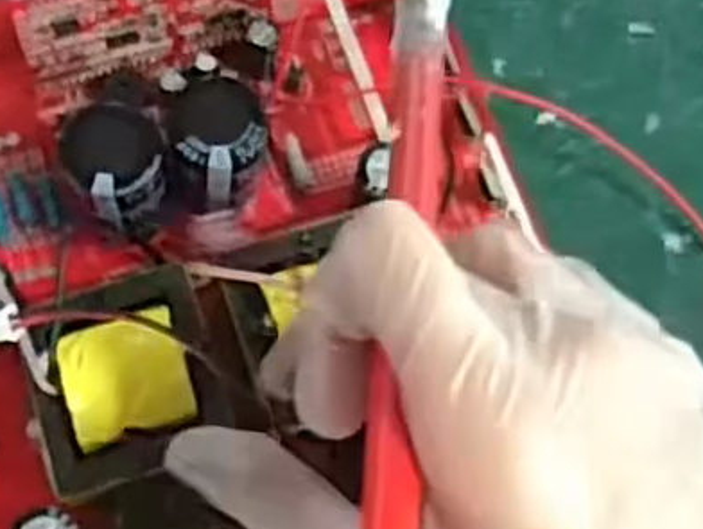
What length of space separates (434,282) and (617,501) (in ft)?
0.145

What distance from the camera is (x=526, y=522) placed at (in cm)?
19.3

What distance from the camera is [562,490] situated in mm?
192

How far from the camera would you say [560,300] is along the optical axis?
21.0 cm

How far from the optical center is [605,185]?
1.112 ft

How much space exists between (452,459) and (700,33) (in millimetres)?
208

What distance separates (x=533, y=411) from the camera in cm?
19.2

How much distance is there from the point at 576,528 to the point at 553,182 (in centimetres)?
15.7

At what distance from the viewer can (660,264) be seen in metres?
0.333

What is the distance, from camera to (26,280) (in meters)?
0.309

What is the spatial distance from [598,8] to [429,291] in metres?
0.185

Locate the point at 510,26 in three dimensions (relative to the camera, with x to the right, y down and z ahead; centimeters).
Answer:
(4.6, -7.0, 34.8)

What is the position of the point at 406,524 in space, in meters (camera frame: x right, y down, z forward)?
(0.008, 0.041, 0.194)

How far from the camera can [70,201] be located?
1.046ft

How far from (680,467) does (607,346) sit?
0.88 inches

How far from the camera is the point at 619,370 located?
7.92 inches

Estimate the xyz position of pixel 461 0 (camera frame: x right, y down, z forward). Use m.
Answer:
(0.033, -0.078, 0.349)
